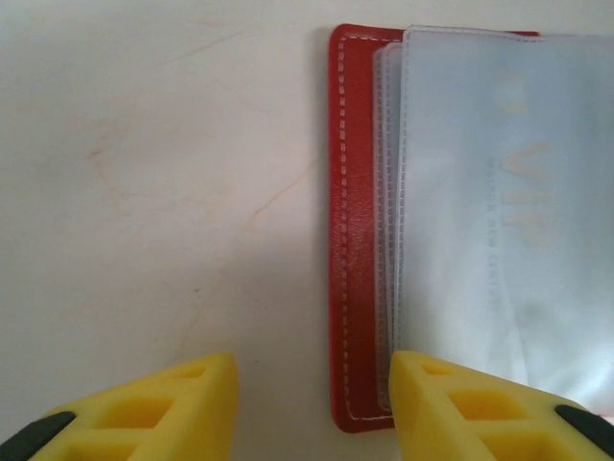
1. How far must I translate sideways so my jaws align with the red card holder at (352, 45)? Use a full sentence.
The lateral shift required before the jaws line up with the red card holder at (352, 45) is 1.1 cm right.
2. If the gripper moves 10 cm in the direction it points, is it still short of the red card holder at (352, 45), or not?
Nope
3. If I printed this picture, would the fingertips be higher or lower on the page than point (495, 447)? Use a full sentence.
In the picture, the fingertips appear higher than point (495, 447).
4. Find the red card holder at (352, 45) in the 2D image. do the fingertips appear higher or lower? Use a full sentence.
The fingertips are lower in the 2D image.
